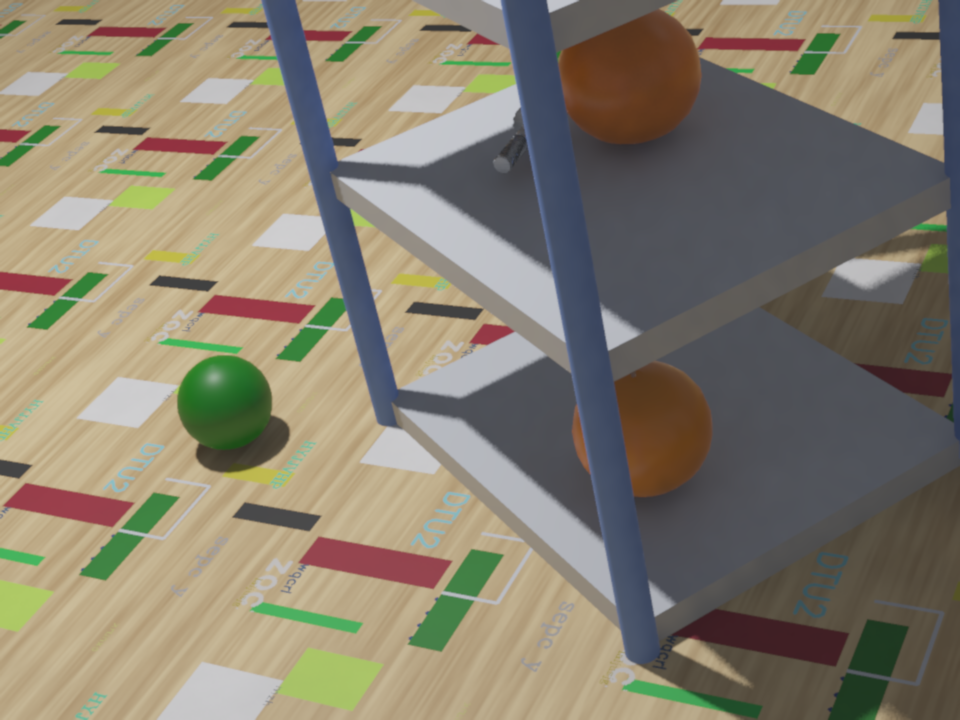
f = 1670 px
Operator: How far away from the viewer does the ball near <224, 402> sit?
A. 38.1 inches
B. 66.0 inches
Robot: A
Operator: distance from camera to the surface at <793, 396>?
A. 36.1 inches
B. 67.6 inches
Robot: A
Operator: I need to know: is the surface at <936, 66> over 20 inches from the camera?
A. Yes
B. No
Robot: A
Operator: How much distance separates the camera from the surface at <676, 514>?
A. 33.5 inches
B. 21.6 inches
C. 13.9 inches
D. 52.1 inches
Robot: A
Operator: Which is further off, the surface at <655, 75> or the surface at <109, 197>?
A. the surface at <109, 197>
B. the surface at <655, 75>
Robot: A
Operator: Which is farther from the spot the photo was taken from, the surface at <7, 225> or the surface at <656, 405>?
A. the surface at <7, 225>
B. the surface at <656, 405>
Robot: A
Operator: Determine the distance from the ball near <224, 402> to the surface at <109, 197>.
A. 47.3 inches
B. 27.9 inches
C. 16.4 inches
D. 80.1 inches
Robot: C
